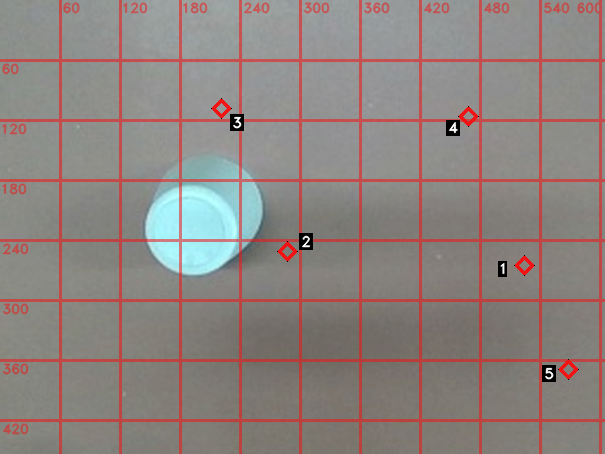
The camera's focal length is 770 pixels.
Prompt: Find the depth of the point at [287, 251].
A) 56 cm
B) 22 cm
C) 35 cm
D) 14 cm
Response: A

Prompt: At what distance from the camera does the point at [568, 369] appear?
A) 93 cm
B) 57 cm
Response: B

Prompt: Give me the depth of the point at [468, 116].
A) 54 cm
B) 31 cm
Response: A

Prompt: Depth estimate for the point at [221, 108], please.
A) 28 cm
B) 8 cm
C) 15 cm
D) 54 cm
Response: D

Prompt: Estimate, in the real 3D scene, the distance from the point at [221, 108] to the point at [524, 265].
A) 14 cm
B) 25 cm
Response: B

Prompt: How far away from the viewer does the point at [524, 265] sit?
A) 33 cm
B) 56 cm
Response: B

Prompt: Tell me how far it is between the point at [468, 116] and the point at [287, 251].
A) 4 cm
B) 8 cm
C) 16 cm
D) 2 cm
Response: C

